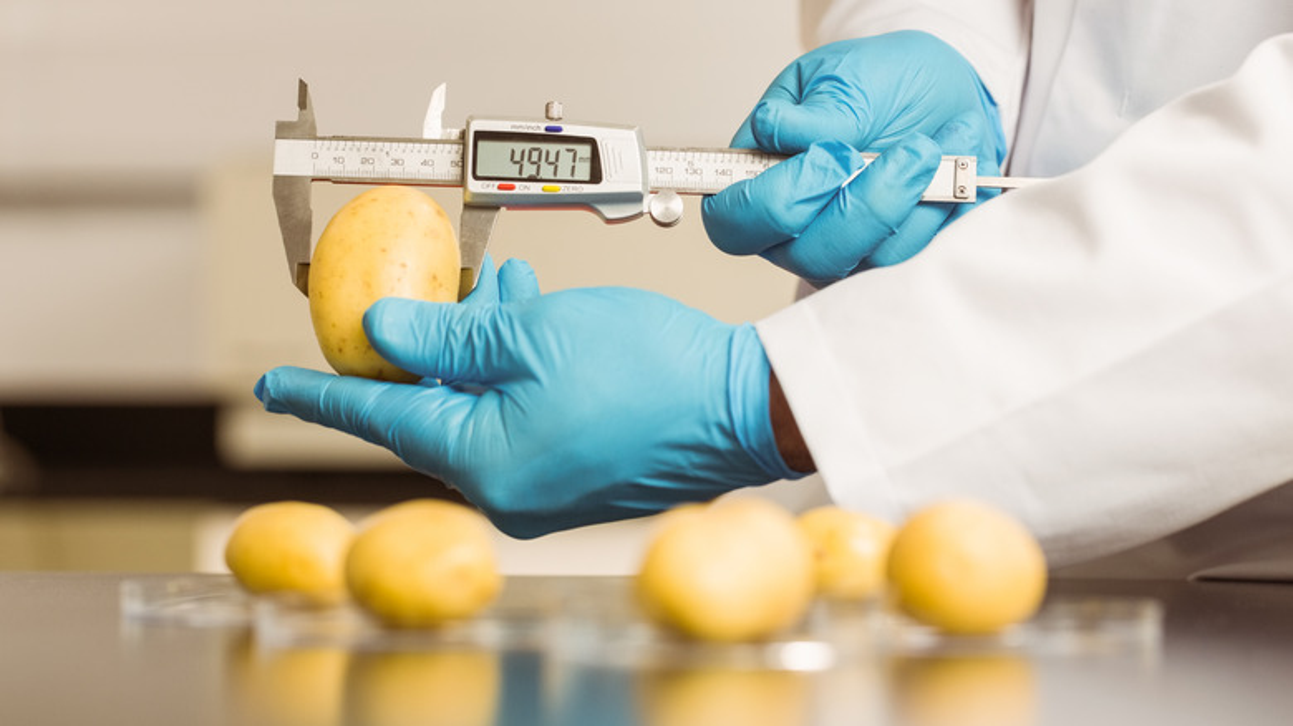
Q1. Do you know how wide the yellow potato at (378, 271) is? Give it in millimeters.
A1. 49 millimeters.

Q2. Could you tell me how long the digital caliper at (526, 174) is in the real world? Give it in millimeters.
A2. 276 millimeters.

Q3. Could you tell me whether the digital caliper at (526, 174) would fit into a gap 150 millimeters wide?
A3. Yes.

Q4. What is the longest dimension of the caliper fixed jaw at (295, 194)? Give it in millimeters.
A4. 76 millimeters.

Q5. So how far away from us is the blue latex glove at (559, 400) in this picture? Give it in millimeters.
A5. 597 millimeters.

